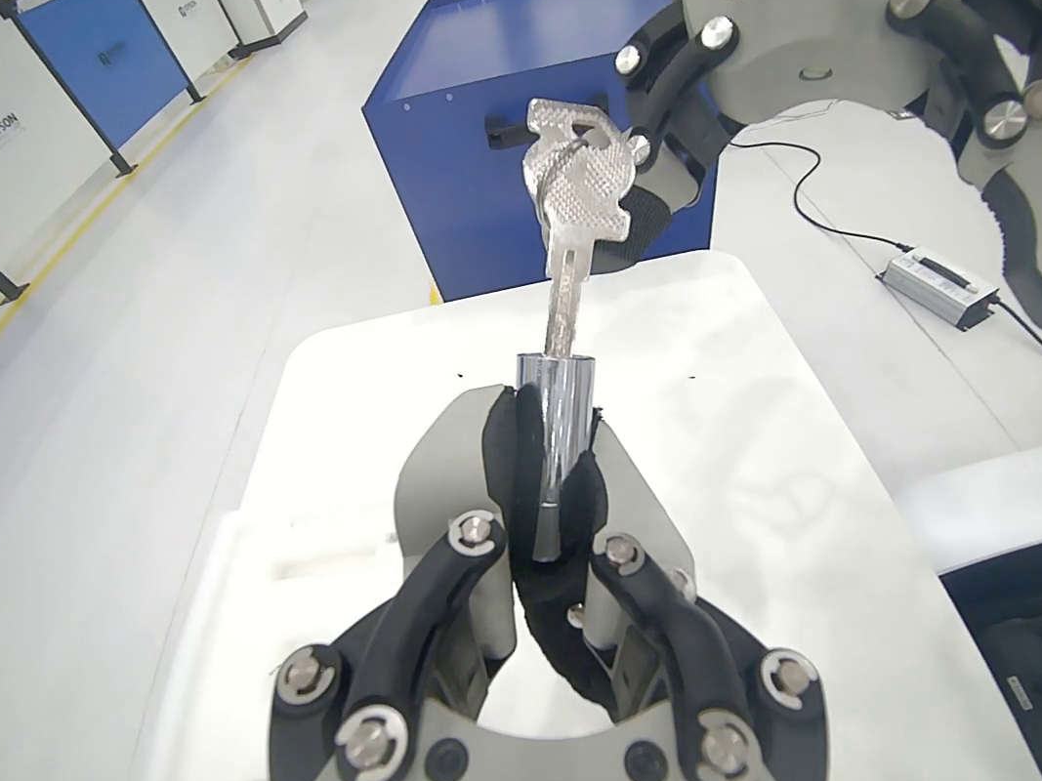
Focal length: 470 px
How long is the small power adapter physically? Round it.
I'd guess 29 cm.
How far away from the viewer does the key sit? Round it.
The depth is 11 cm.
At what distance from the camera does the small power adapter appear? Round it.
116 cm from the camera.
